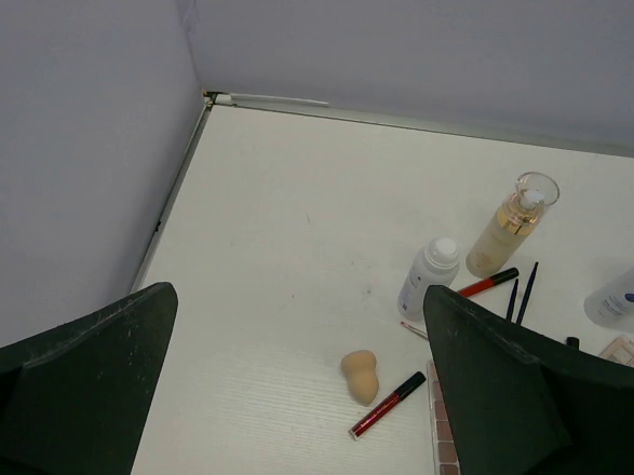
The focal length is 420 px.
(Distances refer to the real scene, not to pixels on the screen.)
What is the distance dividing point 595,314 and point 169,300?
0.529m

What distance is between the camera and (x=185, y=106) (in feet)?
2.204

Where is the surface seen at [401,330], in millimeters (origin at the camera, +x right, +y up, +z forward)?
(101, -112, 506)

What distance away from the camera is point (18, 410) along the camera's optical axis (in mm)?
71

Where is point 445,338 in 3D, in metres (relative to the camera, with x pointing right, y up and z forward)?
(0.038, -0.030, 0.126)

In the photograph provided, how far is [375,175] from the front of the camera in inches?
24.59

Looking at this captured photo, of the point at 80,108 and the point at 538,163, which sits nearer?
the point at 80,108

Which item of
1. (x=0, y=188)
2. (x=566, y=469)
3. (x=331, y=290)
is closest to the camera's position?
(x=566, y=469)

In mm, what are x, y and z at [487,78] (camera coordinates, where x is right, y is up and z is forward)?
(246, 230, 608)

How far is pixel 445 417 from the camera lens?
1.488 feet

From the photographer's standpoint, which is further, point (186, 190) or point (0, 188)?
point (186, 190)

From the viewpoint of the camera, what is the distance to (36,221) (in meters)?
0.391

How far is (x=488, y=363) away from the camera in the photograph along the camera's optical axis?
9.5 cm

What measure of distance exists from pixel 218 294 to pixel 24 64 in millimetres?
309

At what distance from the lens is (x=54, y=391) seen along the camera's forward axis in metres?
0.081

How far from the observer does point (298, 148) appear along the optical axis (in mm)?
652

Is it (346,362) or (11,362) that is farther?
(346,362)

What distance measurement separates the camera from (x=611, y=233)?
1.868 feet

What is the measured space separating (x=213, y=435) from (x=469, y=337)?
1.382ft

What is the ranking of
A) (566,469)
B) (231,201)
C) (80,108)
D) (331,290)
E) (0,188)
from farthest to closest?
(231,201)
(331,290)
(80,108)
(0,188)
(566,469)

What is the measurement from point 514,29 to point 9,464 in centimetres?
63.8

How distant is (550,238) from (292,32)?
1.504 feet

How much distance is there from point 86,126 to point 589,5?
0.590m
